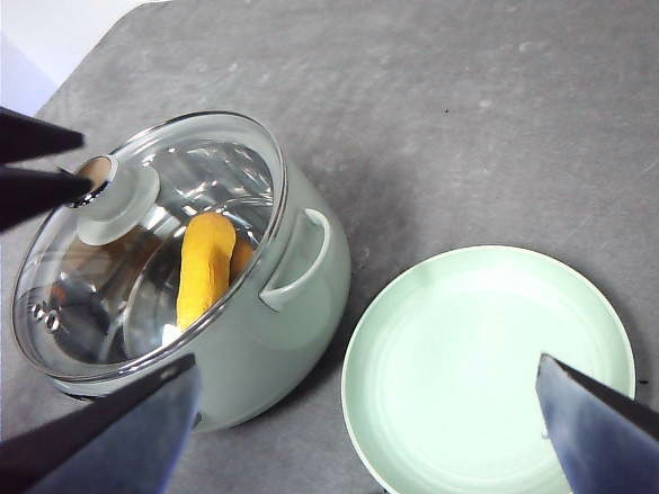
(1) Give the two-axis move, ignoring depth, that centers the gripper on the plate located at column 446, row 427. Round it.
Solution: right: 6 cm / down: 16 cm
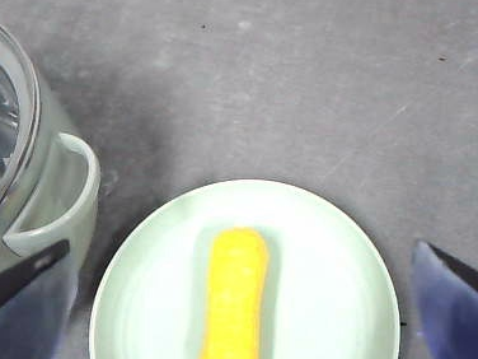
(2) Give the two-axis move, ignoring depth, that centers the gripper on the plate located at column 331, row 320. Round it.
Solution: right: 6 cm / down: 18 cm
